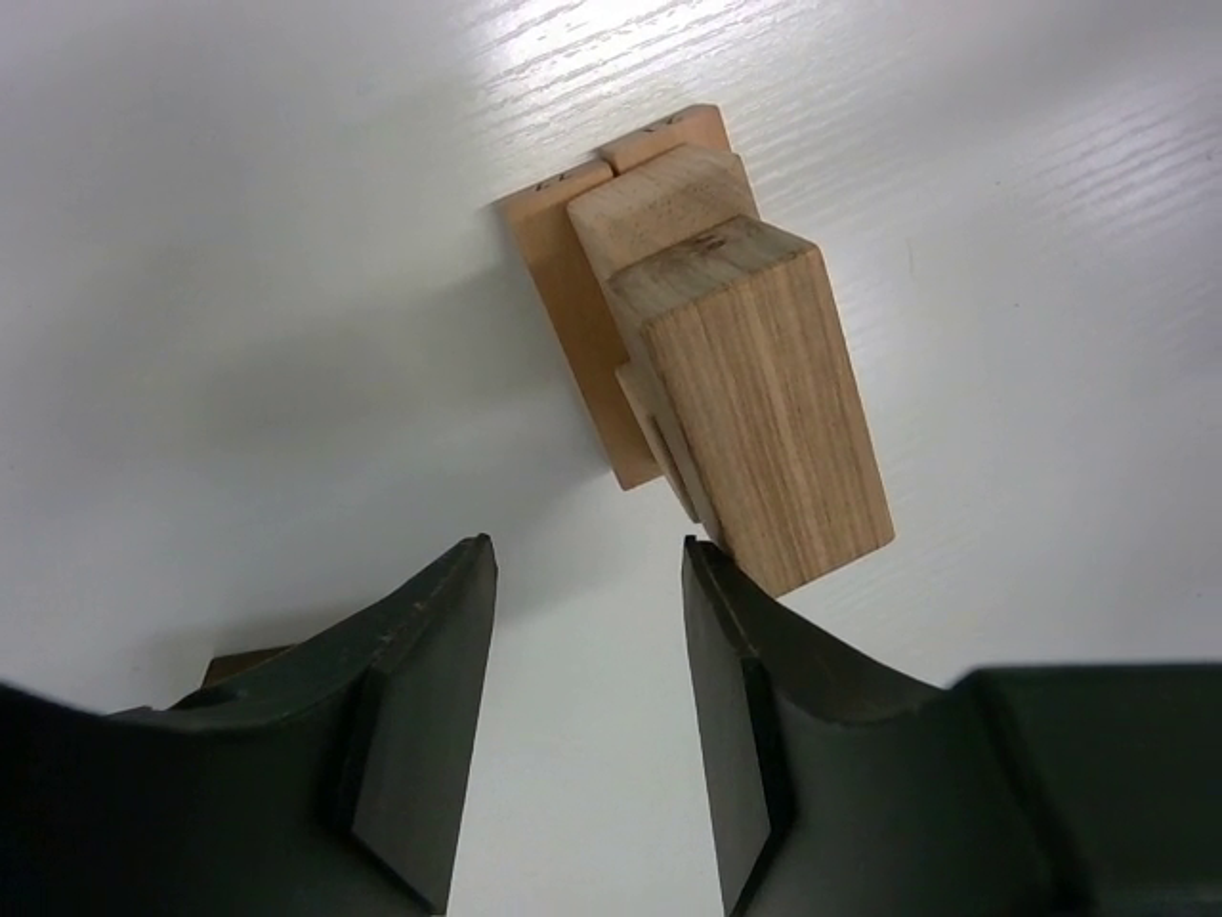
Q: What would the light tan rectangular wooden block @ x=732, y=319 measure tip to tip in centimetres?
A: I make the light tan rectangular wooden block @ x=732, y=319 about 6.3 cm.
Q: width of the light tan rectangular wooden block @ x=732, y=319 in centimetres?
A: About 2.8 cm, judging by the image.
